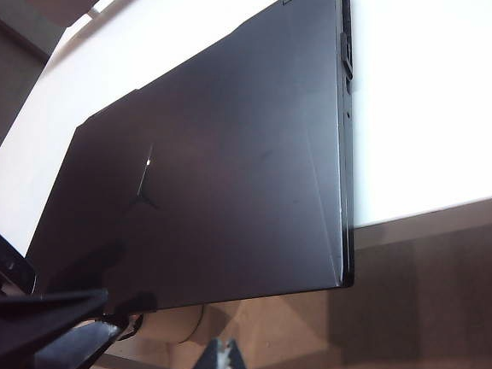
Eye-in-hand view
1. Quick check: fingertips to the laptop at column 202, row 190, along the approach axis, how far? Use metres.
0.168 m
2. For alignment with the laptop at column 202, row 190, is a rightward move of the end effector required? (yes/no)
no
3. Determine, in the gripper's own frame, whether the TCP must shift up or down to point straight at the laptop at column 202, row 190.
down
